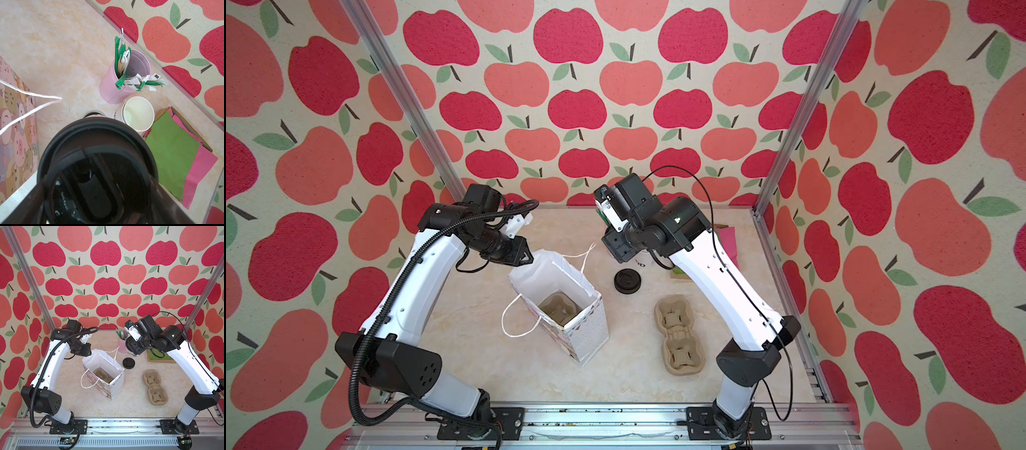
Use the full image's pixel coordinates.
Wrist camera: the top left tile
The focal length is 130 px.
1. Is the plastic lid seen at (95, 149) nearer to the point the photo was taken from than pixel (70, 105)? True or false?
True
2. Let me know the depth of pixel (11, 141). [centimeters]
About 20.3 centimeters from the camera.
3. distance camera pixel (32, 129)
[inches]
Estimated at 13.3 inches.
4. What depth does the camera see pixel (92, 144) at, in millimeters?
I'd estimate 77 millimeters.
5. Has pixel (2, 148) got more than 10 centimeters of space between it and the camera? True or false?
True
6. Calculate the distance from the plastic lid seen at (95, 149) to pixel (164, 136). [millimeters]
The distance is about 444 millimeters.
